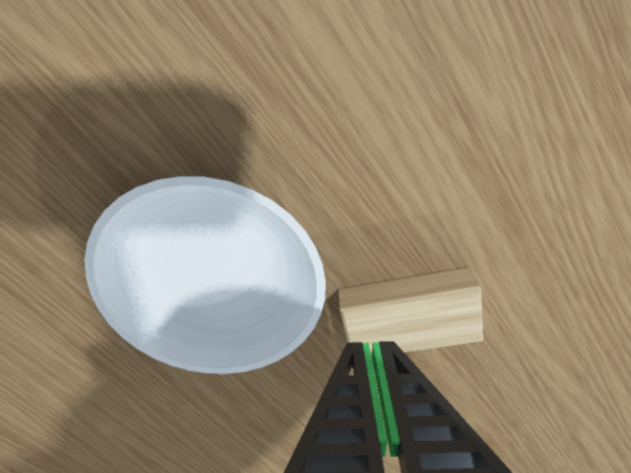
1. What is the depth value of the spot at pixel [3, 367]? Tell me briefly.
Approximately 20.1cm.
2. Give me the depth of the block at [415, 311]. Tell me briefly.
Its depth is about 16.4cm.
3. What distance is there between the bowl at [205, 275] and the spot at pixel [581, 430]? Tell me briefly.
Roughly 19.9cm in a straight line.
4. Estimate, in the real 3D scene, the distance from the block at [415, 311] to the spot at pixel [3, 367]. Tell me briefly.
Best guess: 18.7cm.
